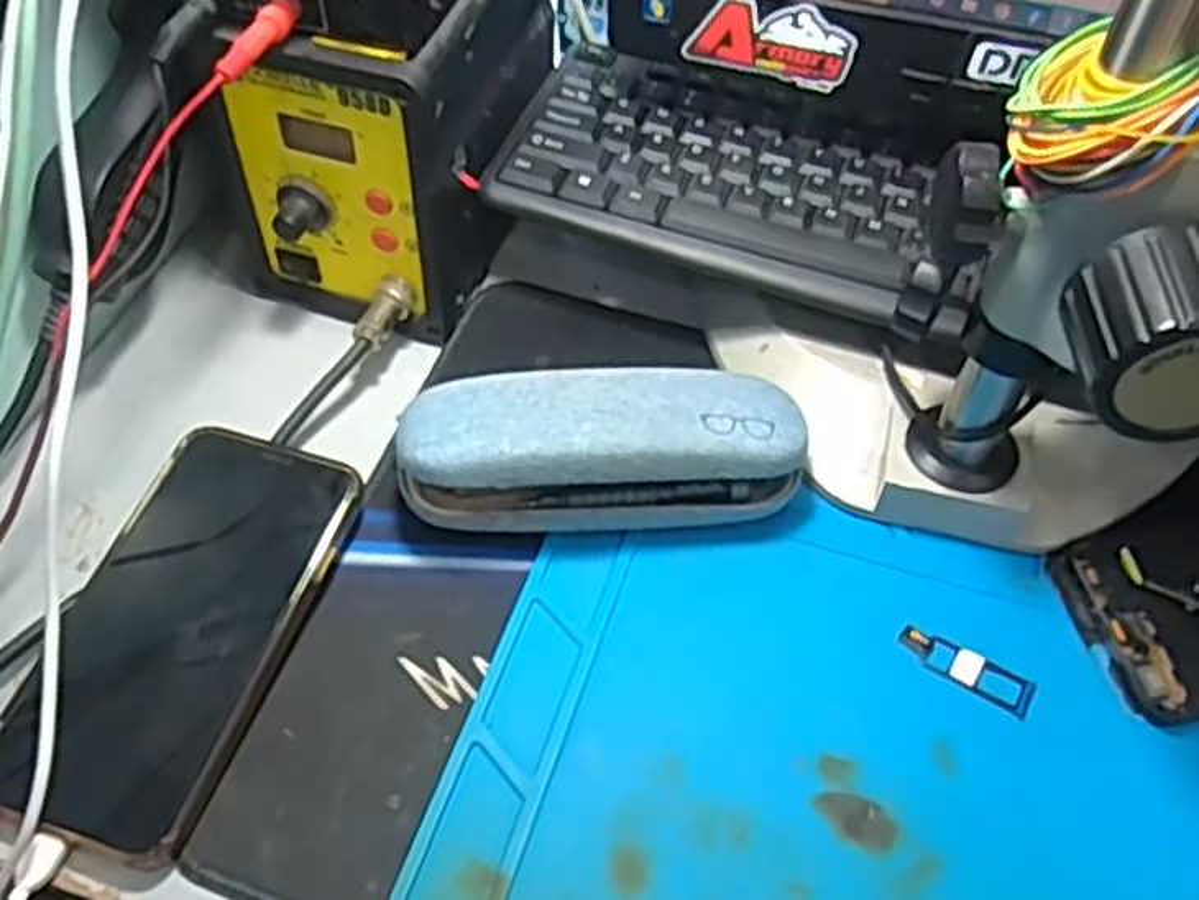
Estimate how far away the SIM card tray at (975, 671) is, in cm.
39.1
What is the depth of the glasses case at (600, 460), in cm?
42.0
